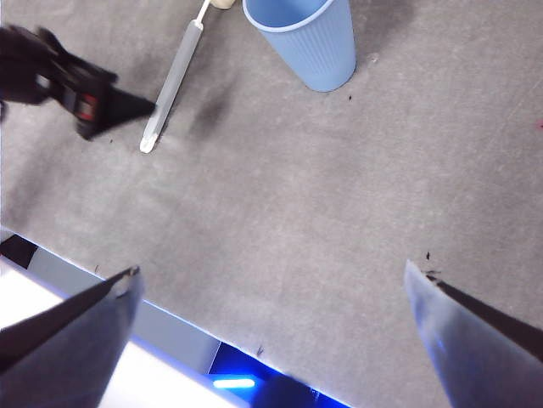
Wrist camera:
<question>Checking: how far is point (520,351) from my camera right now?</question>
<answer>It's 7.0cm away.</answer>
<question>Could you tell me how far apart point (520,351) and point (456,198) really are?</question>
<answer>That's roughly 25.8cm.</answer>
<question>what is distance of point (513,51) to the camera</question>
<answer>32.1cm from the camera.</answer>
